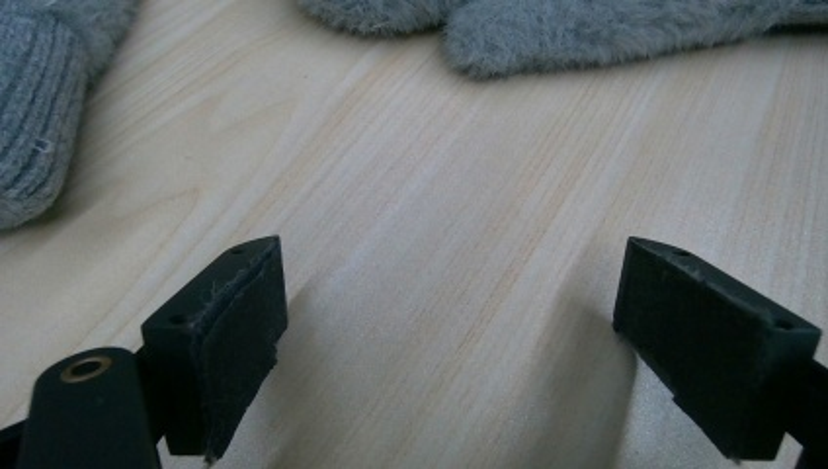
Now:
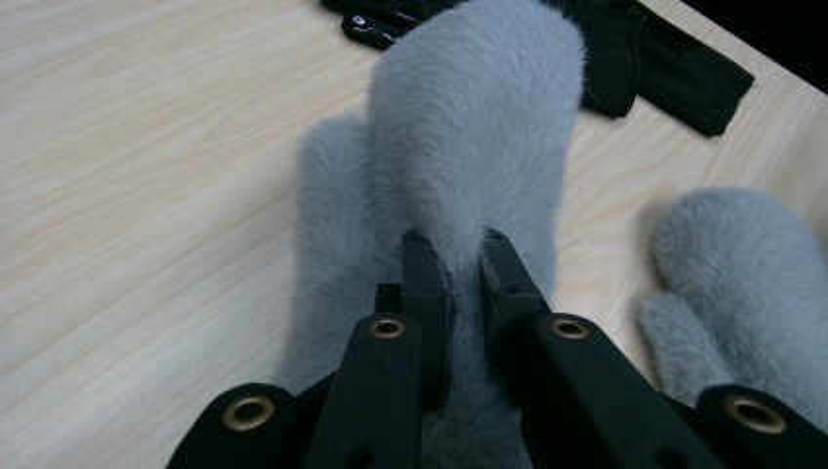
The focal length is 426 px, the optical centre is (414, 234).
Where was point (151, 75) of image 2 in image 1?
out of view
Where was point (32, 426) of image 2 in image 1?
out of view
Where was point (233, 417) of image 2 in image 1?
on the gripper
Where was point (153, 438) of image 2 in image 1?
out of view
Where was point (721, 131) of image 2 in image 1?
out of view
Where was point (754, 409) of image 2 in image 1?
on the gripper
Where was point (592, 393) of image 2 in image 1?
on the gripper
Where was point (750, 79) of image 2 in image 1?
out of view
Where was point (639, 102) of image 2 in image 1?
out of view
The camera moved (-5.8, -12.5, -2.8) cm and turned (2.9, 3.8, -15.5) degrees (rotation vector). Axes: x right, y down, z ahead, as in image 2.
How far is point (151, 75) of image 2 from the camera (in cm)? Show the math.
Same point in image 1: out of view, so can't triangulate
Depth: about 22.3 cm
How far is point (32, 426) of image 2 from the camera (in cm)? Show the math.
Same point in image 1: out of view, so can't triangulate
Depth: about 14.1 cm
